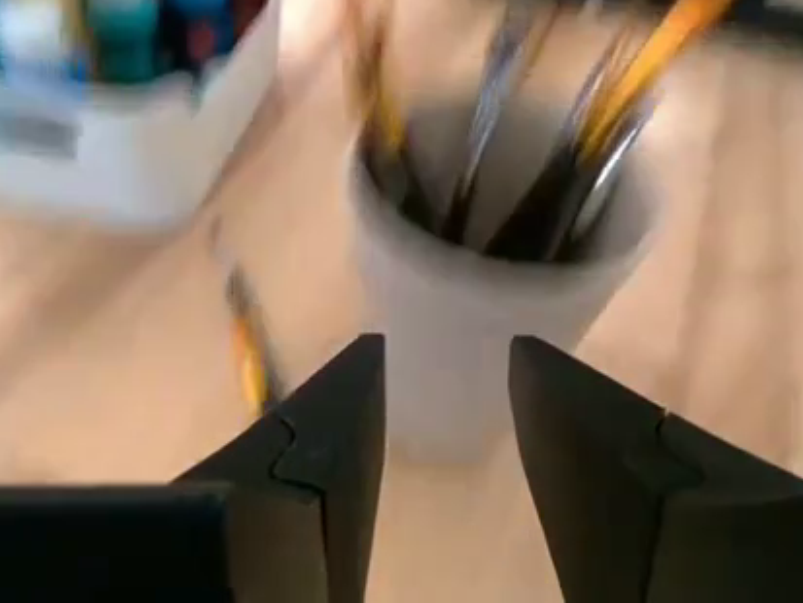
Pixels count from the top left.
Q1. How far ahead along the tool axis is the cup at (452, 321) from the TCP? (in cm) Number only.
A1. 6.1

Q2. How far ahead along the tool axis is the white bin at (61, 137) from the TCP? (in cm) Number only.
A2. 17.3

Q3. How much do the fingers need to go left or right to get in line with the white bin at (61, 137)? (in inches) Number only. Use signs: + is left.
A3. +6.0

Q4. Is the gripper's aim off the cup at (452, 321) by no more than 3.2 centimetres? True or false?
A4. true

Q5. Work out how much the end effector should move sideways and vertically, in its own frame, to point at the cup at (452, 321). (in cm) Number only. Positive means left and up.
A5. [-0.6, -2.1]

